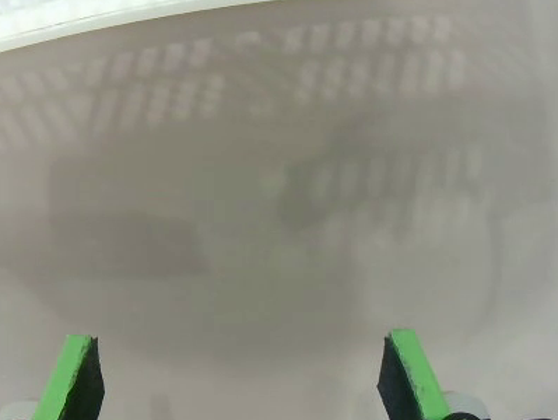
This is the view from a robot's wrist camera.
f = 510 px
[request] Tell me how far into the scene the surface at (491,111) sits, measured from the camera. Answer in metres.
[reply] Around 0.213 metres.
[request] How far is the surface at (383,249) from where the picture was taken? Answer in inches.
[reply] Around 8.5 inches.
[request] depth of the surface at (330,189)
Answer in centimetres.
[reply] Around 21.1 centimetres.
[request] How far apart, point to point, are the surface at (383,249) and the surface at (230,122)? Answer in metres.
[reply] Around 0.084 metres.
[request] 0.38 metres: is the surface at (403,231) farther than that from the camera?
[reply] No.
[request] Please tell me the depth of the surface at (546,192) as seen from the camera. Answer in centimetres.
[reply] Around 21.8 centimetres.
